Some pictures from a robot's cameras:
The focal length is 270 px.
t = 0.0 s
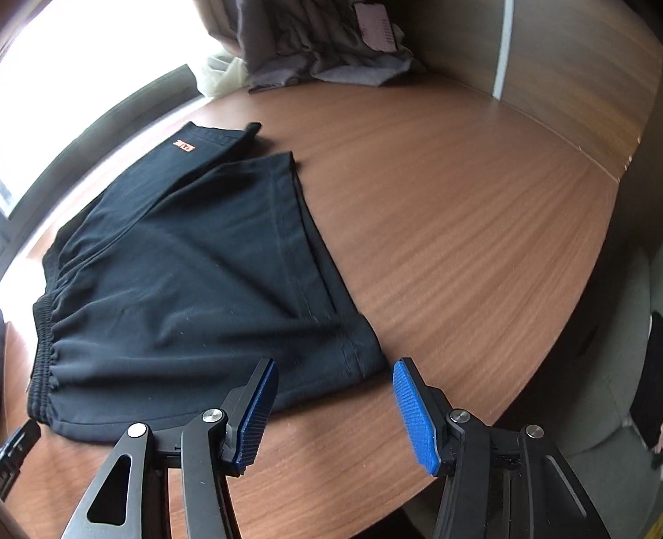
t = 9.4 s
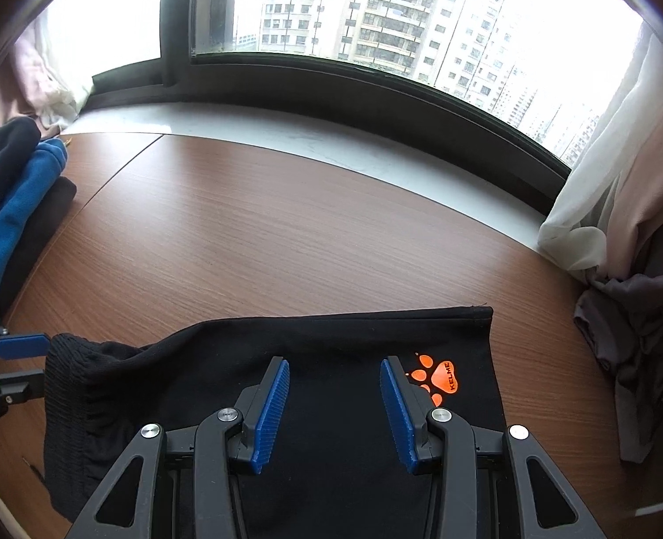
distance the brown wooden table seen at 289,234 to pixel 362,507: 0.22 m
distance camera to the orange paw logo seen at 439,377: 0.18 m
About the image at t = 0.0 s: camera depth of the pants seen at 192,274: 0.18 m
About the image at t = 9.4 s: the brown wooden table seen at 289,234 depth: 0.23 m
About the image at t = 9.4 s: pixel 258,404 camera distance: 0.08 m
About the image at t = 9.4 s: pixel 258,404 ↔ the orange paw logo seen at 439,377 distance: 0.15 m
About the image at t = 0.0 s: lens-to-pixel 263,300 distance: 0.16 m
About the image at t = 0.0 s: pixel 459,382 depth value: 0.12 m
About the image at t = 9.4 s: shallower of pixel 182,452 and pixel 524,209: pixel 182,452
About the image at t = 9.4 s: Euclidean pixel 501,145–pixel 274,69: 0.35 m
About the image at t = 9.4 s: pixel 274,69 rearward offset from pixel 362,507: 0.20 m
